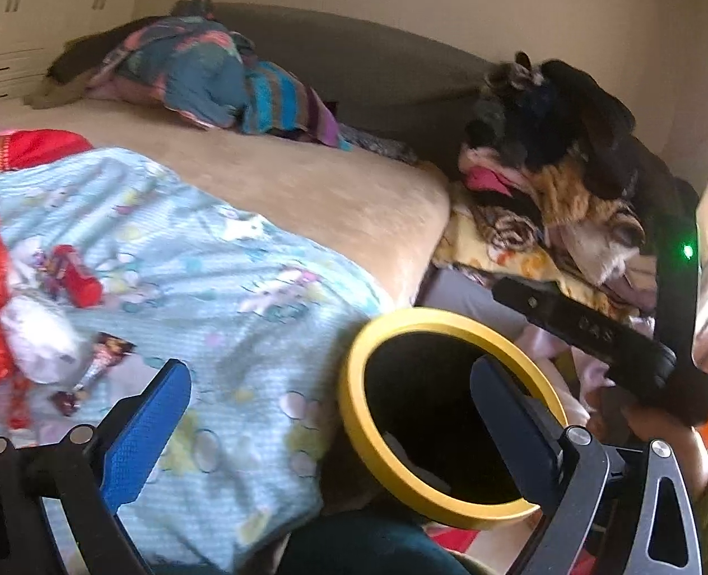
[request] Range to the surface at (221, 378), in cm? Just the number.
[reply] 26.7
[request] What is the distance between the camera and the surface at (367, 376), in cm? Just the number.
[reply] 34.9
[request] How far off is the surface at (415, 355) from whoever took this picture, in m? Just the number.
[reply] 0.423
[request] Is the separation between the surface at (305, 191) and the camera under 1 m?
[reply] yes
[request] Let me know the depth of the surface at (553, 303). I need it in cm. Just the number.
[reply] 17.5
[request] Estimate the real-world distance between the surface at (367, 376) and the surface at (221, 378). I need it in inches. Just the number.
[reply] 5.9
